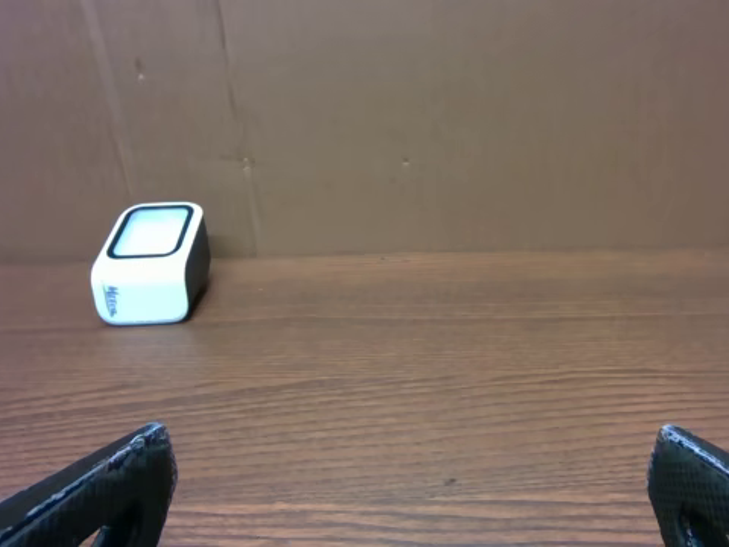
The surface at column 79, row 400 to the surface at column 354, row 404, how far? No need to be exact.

221 millimetres

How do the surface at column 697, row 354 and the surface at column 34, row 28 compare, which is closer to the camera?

the surface at column 697, row 354

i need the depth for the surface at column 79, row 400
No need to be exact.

412 millimetres

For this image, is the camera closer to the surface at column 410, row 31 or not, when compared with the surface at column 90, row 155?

yep

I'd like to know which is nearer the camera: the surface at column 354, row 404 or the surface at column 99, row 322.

the surface at column 354, row 404

